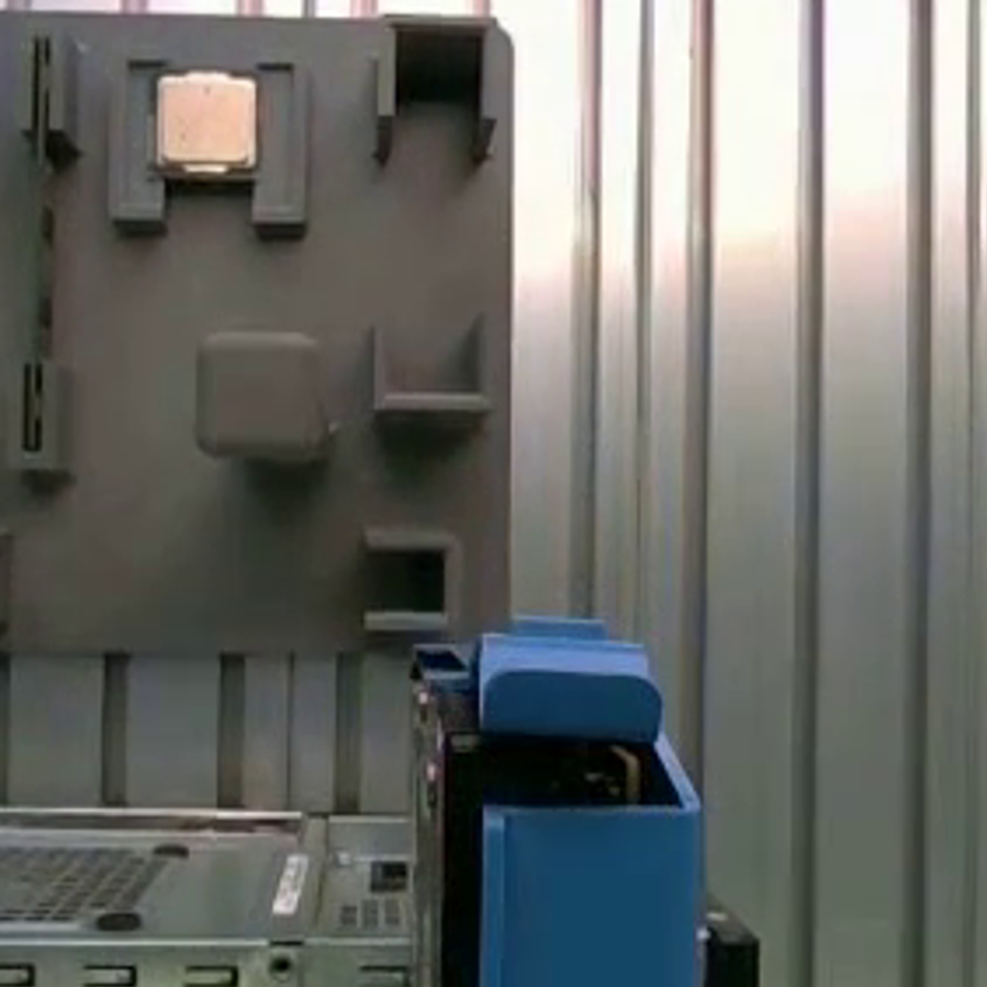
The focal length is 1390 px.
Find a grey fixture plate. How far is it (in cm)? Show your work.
Location: (218, 267)
Opposite edges: (193, 652), (206, 19)
Apparent span = sqrt((206 - 193)**2 + (652 - 19)**2) = 633 px
True span ~ 21.4 cm
Depth = focal length * true span / apparent span = 1390 * 21.4 / 633 = 47.0 cm
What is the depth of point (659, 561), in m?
0.481
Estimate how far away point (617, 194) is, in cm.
48.4
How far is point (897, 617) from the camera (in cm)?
48.4
